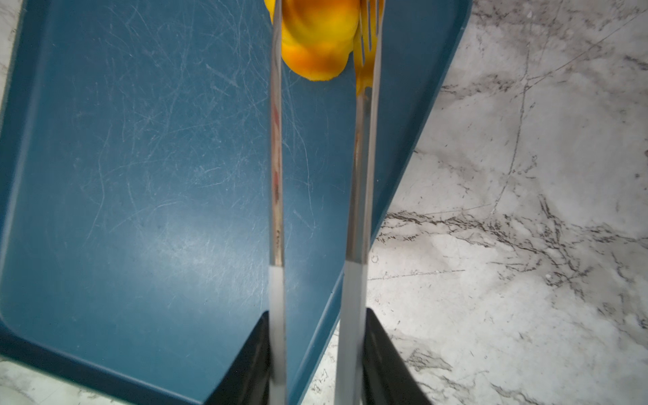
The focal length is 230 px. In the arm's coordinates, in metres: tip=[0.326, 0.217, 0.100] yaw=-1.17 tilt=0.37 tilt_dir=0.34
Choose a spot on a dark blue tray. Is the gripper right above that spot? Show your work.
Dark blue tray: at (133, 139)
Spot straight below the gripper: (314, 254)
Gap right in the picture ≈ -0.133 m
Gap up in the picture ≈ 0.080 m
Picture right, in the arm's axes = (cos(yaw), sin(yaw)) = (cos(-1.17), sin(-1.17)) = (0.390, -0.921)
Picture up, in the arm's axes = (-sin(yaw), cos(yaw)) = (0.921, 0.390)
Move = gap right × picture right + gap up × picture up = -0.133 × (0.390, -0.921) + 0.080 × (0.921, 0.390) = (0.022, 0.154) m
New position = tip + move = (0.326, 0.217) + (0.022, 0.154) = (0.348, 0.371) m
Length of the move = √(0.022² + 0.154²) = 0.156 m
Lined up (within 0.02 m)? 0.156 ≥ 0.02, so no
